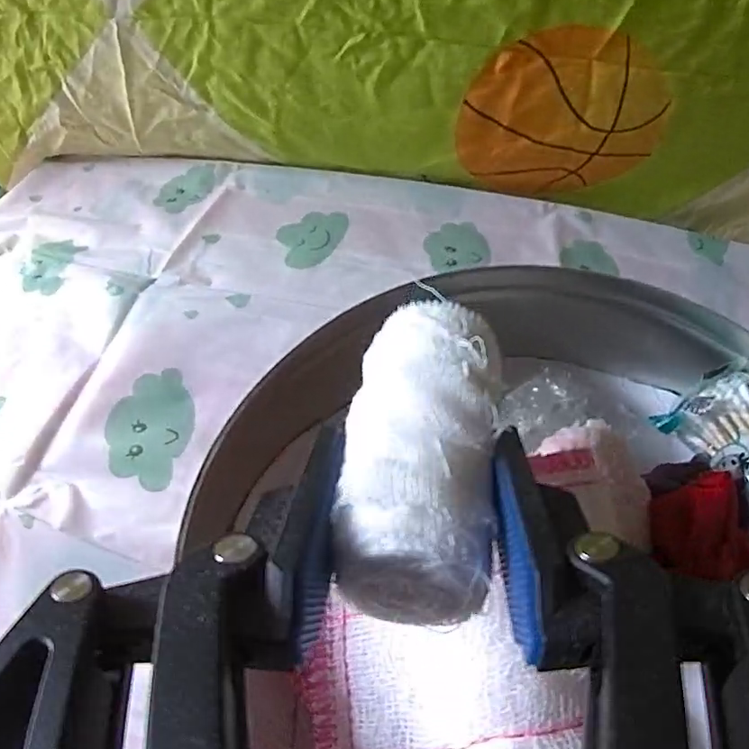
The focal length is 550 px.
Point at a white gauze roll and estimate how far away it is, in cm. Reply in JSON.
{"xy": [414, 521], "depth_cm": 8.9}
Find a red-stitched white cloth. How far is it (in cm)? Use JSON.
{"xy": [433, 732], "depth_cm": 10.4}
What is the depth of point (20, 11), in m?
0.30
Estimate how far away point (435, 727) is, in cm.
10.5
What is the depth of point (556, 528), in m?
0.08
